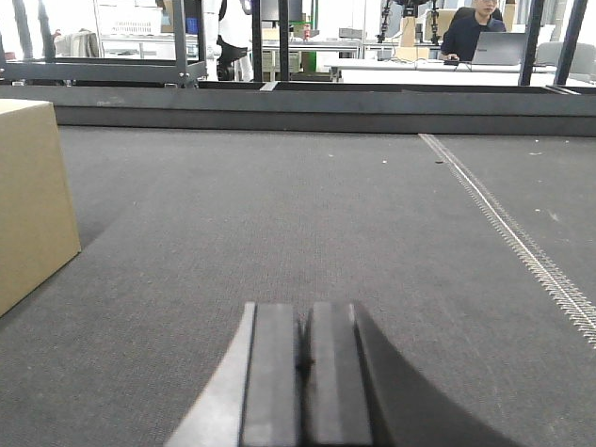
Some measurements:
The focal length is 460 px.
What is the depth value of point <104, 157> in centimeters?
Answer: approx. 79.9 cm
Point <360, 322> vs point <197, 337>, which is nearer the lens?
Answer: point <360, 322>
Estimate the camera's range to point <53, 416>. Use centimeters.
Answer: approx. 28.9 cm
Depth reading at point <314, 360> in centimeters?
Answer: approx. 9.1 cm
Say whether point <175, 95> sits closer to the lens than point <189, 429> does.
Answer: nope
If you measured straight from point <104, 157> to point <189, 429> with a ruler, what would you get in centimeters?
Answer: approx. 80.4 cm
